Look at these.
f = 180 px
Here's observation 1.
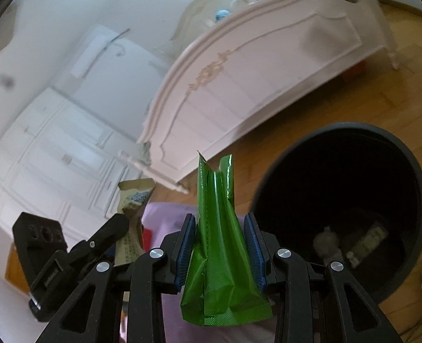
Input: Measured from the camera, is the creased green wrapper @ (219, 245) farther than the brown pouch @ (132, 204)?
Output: no
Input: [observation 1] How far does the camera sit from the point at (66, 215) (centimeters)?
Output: Around 165.4 centimetres.
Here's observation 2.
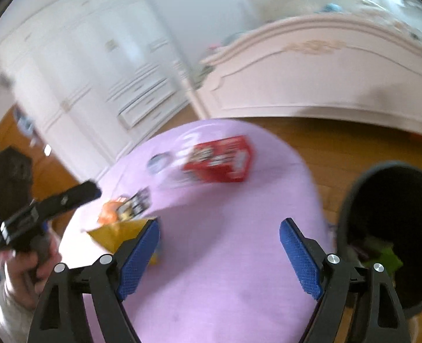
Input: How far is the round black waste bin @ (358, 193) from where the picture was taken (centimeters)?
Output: About 23.6 centimetres from the camera.
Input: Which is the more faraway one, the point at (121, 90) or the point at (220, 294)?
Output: The point at (121, 90) lies farther out.
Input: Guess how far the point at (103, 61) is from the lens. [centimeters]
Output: It's about 161.9 centimetres away.
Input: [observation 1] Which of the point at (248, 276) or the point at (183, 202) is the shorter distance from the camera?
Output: The point at (248, 276) is nearer.
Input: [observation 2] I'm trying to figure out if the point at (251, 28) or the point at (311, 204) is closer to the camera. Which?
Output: The nearer one is the point at (311, 204).
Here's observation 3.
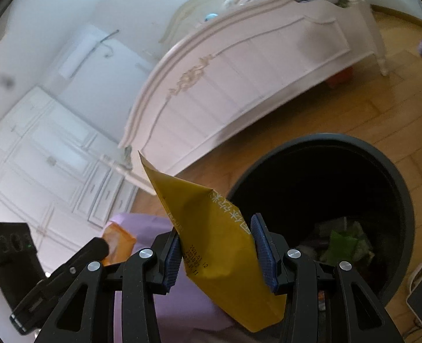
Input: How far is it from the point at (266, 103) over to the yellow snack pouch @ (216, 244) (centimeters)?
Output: It comes to 89.6 centimetres.
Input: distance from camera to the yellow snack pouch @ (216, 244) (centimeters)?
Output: About 9.5 centimetres.
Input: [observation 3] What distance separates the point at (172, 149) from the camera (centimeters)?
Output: Somewhere near 116.1 centimetres.
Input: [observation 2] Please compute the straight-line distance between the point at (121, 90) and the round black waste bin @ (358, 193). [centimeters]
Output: It's about 240.0 centimetres.
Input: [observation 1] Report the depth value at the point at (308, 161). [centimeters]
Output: The camera is 29.3 centimetres from the point at (308, 161).
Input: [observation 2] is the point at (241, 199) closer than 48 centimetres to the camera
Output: yes
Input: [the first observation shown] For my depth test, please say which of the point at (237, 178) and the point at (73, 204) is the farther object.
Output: The point at (73, 204) is further away.
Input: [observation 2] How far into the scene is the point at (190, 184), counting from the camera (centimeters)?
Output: Roughly 26.3 centimetres.
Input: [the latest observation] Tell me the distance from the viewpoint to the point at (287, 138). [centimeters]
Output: About 90.4 centimetres.
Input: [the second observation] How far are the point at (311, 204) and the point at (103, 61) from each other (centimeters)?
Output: Around 248.1 centimetres.
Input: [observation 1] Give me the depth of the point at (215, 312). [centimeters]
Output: It's 7.7 centimetres away.
